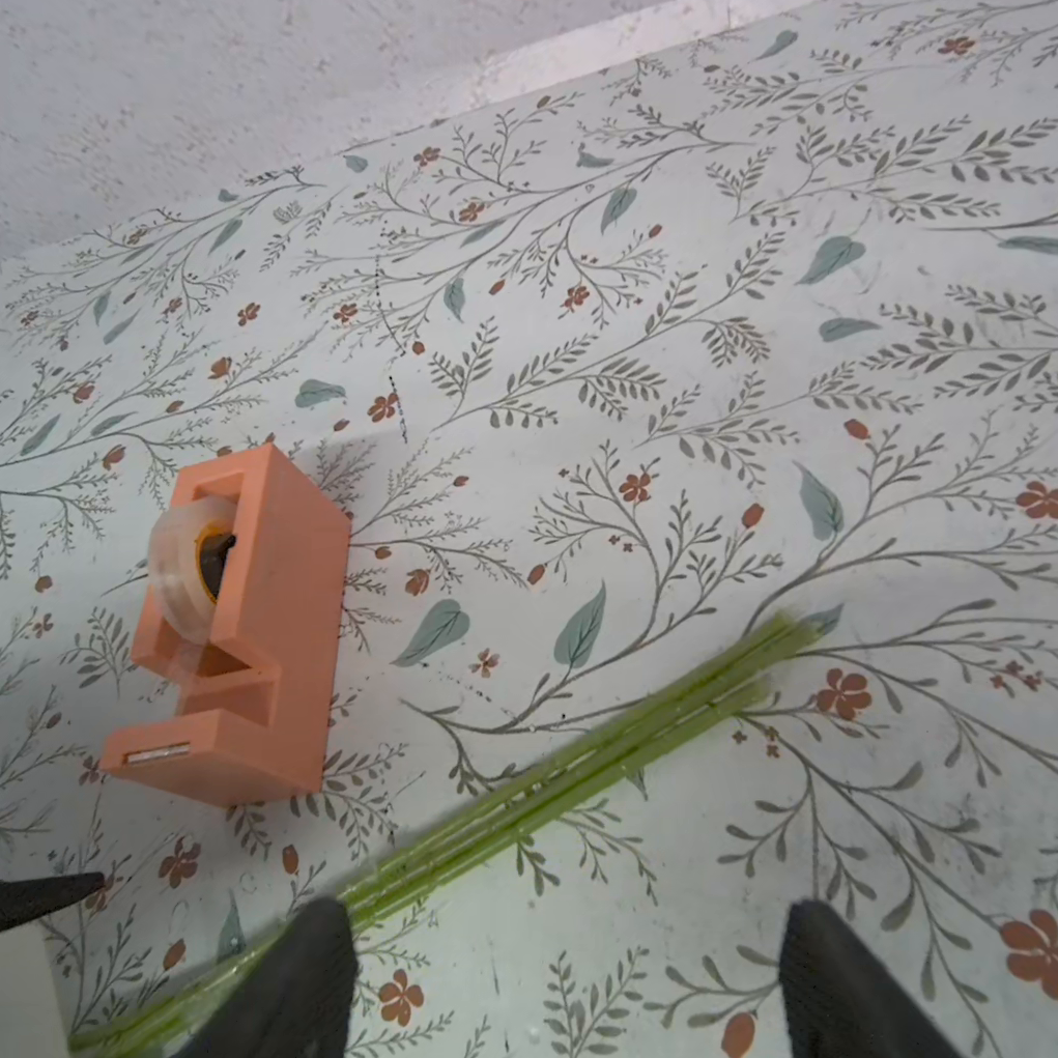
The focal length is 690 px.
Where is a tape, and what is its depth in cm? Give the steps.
Pixel: (183, 574)
Edges: (172, 628), (201, 498)
Size in pixels = √((201 − 172)² + (628 − 498)²) = 133 px
Actual size ≈ 4.4 cm
Distance from the camera = focal length × actual size / size in pixels = 690 × 4.4 / 133 = 22.8 cm
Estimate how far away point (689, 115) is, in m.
0.390
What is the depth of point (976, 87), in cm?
33.4
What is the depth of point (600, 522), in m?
0.279
